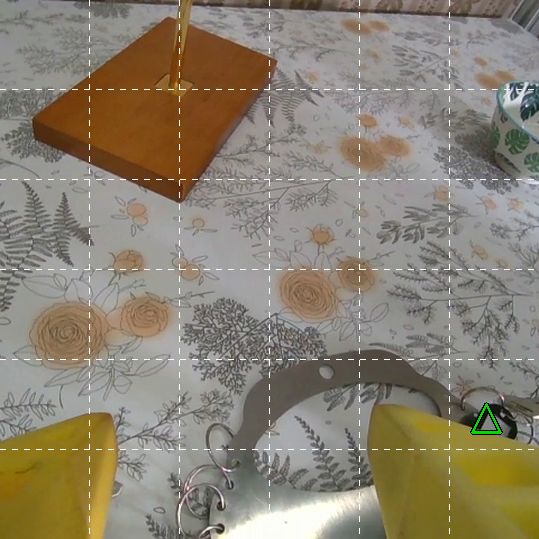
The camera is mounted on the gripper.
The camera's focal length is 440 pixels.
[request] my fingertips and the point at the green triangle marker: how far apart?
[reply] Roughly 8.2 inches
